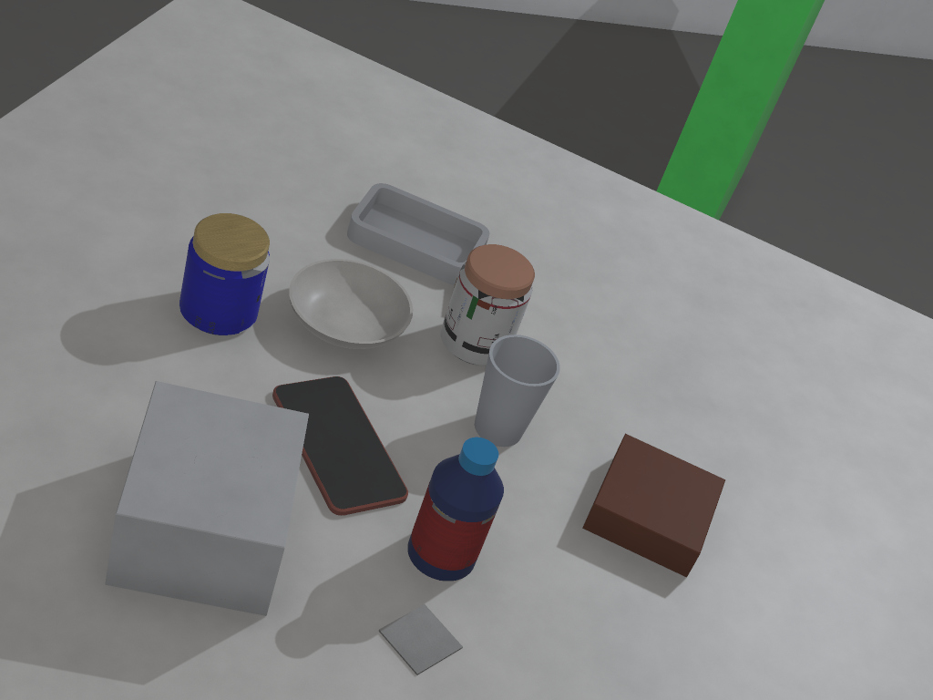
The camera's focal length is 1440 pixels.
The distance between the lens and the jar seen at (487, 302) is 1.37 m.
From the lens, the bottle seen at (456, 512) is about 1.17 m away.
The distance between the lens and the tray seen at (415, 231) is 1.56 m.
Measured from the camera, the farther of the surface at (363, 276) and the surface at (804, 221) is the surface at (804, 221).
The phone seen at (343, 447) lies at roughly 1.29 m from the camera.
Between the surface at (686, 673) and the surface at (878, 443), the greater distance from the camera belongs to the surface at (878, 443).
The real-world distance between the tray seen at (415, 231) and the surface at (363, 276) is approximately 0.13 m.
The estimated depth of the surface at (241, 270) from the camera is 1.32 m.
